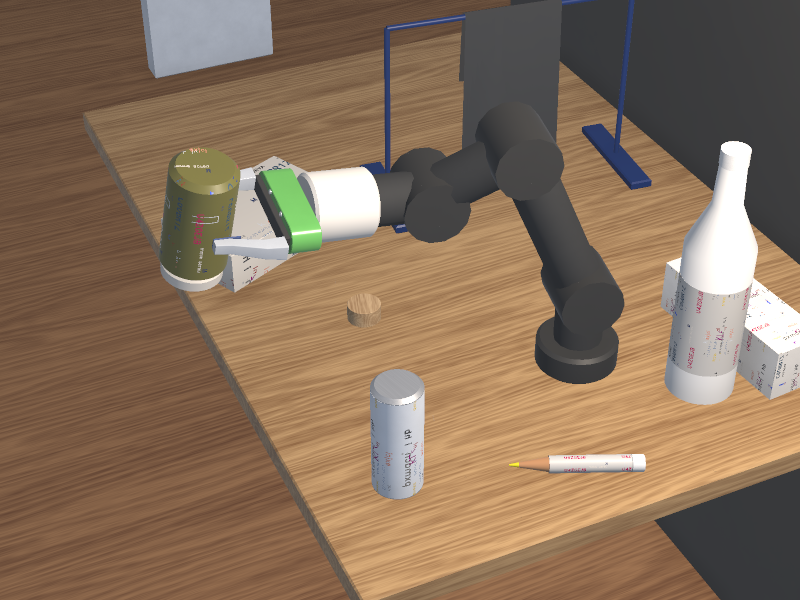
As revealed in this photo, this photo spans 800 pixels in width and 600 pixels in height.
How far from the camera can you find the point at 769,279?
69.09 inches

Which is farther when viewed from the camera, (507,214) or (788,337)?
(507,214)

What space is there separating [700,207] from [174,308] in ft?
3.997

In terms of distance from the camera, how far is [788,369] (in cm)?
156.0

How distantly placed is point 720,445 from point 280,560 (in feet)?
3.059

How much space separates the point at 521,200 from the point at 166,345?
1.372m

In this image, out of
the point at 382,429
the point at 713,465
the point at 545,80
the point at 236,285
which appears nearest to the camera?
the point at 382,429

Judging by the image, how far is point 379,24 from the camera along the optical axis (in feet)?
12.282

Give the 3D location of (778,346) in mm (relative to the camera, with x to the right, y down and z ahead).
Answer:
(407, 50, 1546)

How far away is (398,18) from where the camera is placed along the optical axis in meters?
3.772

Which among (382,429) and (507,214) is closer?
(382,429)

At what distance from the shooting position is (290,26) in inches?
147.05

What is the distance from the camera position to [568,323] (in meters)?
1.545

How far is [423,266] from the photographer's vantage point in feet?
5.833

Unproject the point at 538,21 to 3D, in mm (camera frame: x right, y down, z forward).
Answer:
(174, -350, 1804)

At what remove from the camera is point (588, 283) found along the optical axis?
4.987ft

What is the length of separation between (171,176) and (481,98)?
60.2cm
